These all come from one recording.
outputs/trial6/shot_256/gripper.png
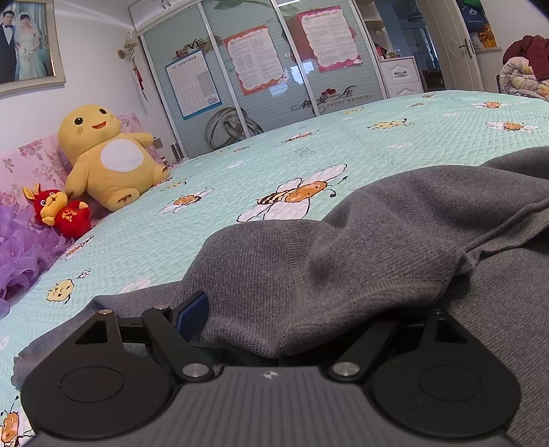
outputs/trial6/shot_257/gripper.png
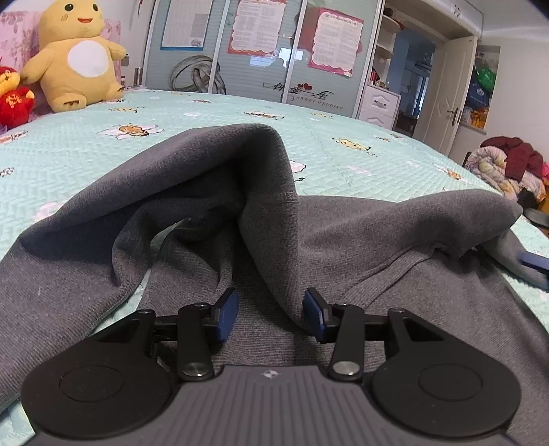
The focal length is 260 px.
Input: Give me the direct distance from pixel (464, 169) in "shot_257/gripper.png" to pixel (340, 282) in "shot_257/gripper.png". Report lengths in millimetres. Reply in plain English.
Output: They're about 1316 millimeters apart.
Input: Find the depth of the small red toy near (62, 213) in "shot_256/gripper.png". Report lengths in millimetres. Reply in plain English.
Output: It's 705 millimeters away.
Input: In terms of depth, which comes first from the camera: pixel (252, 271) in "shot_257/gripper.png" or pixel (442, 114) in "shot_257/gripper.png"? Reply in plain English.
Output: It's pixel (252, 271) in "shot_257/gripper.png".
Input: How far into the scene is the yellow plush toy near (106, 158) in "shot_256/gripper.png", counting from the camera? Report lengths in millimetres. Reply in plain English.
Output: Its depth is about 916 millimeters.
